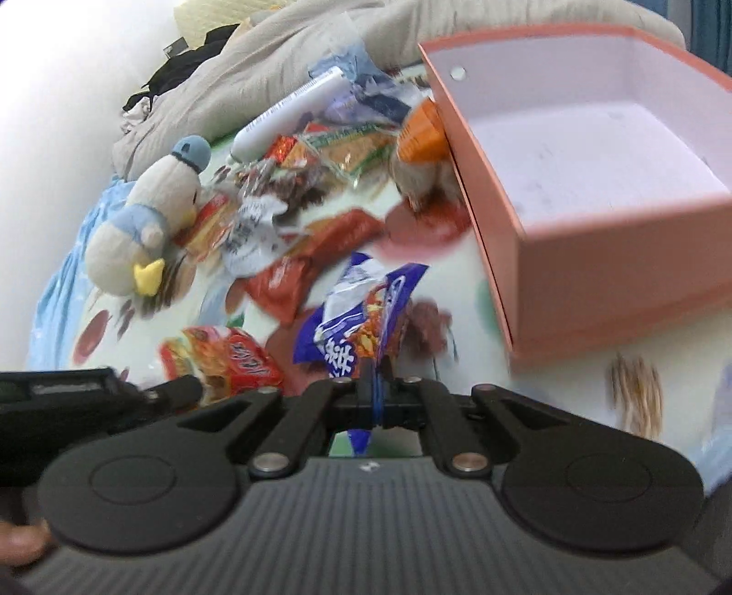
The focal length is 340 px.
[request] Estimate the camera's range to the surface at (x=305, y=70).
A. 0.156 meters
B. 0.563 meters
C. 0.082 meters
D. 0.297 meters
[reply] B
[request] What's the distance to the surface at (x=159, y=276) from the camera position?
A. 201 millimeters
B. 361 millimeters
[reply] B
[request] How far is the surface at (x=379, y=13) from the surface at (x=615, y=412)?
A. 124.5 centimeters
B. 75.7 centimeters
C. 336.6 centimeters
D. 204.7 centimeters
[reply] B
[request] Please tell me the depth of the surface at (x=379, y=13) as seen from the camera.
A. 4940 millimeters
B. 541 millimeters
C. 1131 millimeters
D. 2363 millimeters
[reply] B
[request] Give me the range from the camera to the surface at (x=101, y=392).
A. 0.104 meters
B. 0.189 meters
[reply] A
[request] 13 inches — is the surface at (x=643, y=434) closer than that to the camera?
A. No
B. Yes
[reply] B
